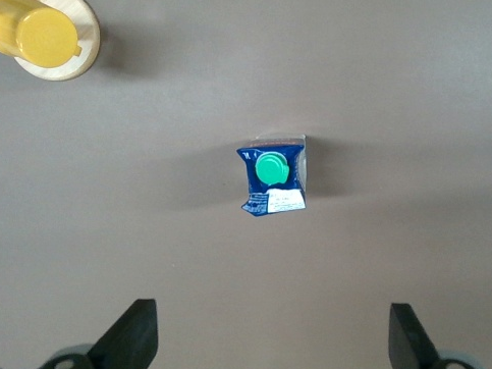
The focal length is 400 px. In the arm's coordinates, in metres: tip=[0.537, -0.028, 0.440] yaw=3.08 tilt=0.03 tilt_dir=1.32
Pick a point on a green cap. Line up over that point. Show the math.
Green cap: at (271, 166)
Spot straight below the gripper: (289, 209)
Gap right in the picture ≈ -0.017 m
Gap up in the picture ≈ 0.045 m
Picture right, in the arm's axes = (cos(yaw), sin(yaw)) = (cos(3.08), sin(3.08)) = (-0.998, 0.062)
Picture up, in the arm's axes = (-sin(yaw), cos(yaw)) = (-0.062, -0.998)
Move = gap right · picture right + gap up · picture up = -0.017 · (-0.998, 0.062) + 0.045 · (-0.062, -0.998) = (0.014, -0.046) m
Goal = tip + move = (0.537, -0.028) + (0.014, -0.046) = (0.551, -0.074) m
Distance to move = √(0.014² + (-0.046)²) = 0.048 m
Lined up before moving (within 0.02 m)? 0.048 ≥ 0.02, so no
